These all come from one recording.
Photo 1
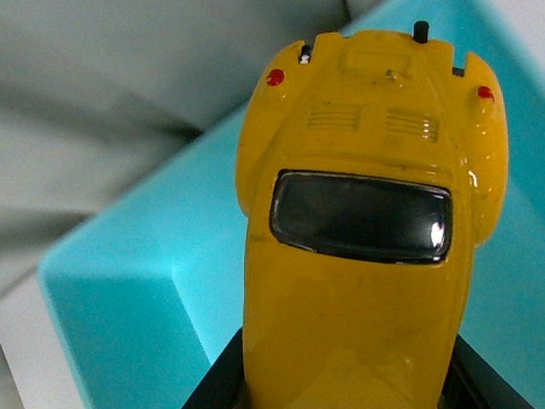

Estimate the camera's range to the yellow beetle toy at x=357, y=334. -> 69 mm
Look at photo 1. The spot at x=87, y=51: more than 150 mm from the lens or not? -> yes
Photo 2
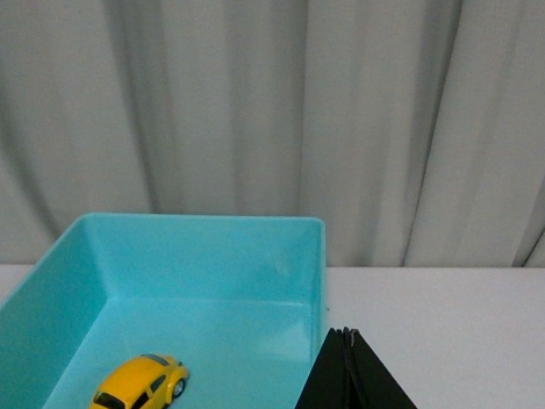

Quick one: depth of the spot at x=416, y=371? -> 409 mm
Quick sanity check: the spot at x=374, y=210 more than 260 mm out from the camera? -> yes
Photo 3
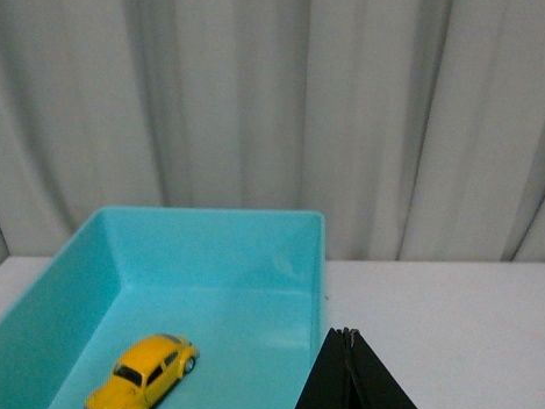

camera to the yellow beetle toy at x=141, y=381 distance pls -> 367 mm
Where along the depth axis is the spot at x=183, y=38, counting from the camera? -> 457 mm
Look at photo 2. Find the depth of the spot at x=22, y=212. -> 521 mm
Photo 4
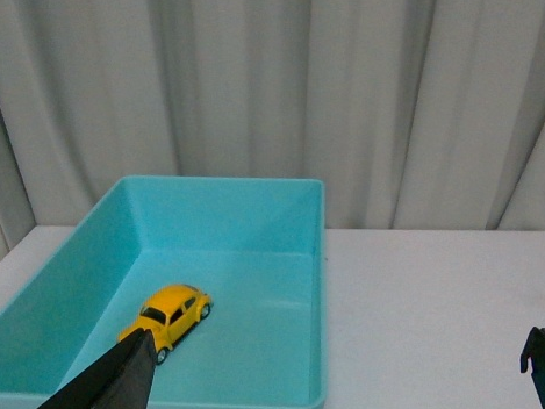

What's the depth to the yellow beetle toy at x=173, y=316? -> 413 mm
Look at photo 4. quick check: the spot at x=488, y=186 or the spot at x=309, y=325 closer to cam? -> the spot at x=309, y=325
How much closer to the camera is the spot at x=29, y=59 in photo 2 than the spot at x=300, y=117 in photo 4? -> 70 mm
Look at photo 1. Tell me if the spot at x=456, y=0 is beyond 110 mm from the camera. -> yes
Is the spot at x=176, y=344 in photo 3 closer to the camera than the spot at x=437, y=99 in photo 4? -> yes
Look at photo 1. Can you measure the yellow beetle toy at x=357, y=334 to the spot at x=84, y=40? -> 172 mm
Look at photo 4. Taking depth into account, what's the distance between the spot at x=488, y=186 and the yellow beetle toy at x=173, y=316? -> 381 mm
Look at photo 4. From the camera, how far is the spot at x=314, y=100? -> 491 mm
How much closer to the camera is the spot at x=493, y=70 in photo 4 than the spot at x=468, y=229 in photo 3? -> 87 mm
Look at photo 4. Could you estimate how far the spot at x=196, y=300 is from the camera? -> 446 mm
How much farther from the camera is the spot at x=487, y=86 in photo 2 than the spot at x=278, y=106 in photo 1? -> 338 mm
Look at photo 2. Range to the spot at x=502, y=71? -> 409 mm
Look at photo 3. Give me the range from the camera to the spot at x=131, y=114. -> 491 mm
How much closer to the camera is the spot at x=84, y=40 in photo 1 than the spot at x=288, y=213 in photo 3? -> 285 mm
